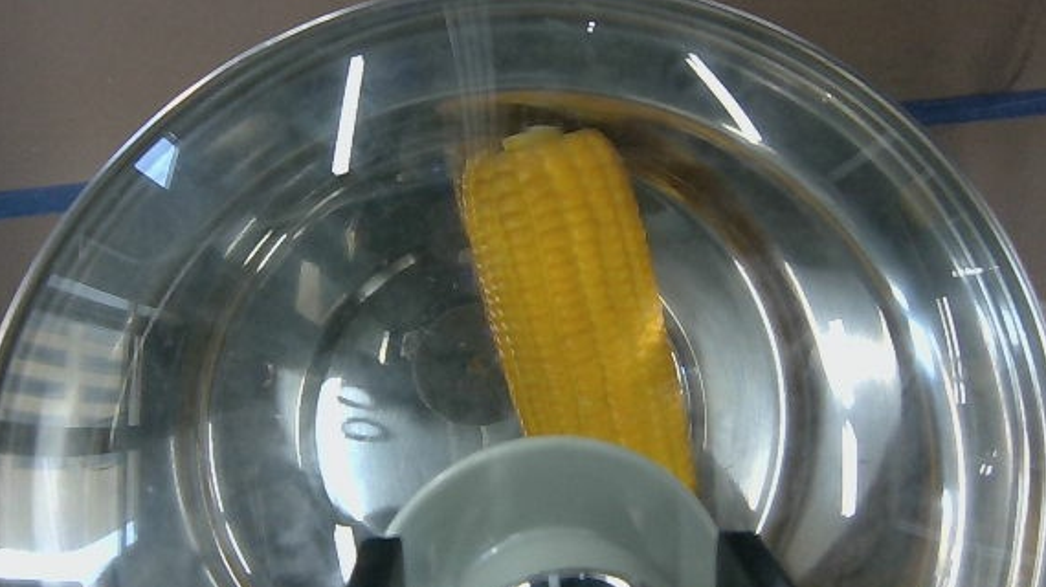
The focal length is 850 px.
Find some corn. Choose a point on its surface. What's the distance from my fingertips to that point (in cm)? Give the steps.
Where the fingertips would meet: at (558, 575), depth ~ 16.0 cm
Corn: at (549, 206), depth ~ 21.9 cm
Forward = object depth - fingertip depth = 21.9 - 16.0 = 5.9 cm
Right of the fingertips ~ 0.2 cm
Down from the fingertips ~ -7.3 cm
Straight-line distance = sqrt(forward**2 + right**2 + down**2) = sqrt(5.9**2 + 0.2**2 + (-7.3)**2) = 9.4 cm
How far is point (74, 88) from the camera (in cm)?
30.2
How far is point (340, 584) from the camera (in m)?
0.256
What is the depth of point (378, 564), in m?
0.141
